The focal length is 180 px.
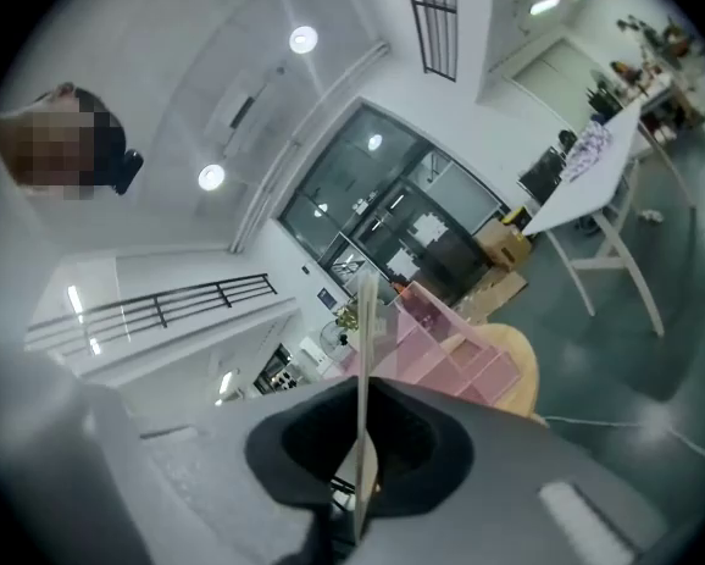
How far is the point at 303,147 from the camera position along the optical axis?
367.6cm

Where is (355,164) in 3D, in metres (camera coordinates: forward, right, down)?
(3.656, 0.036, -2.589)

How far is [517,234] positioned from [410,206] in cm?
194.1

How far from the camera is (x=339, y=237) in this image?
3904mm

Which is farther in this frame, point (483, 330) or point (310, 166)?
point (310, 166)

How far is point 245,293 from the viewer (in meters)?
3.71

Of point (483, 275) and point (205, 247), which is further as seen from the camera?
point (205, 247)

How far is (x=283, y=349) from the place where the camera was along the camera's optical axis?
15.930 feet

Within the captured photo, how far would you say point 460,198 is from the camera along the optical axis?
9.592 ft

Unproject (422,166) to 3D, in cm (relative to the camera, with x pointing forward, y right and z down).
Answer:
(311.9, 133.4, -227.8)

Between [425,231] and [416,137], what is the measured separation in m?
1.96

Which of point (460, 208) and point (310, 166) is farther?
point (310, 166)

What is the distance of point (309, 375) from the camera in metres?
3.97

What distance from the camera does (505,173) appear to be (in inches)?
89.05

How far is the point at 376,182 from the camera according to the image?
138.88 inches

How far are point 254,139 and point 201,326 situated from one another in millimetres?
3588

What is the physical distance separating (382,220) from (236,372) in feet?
16.18
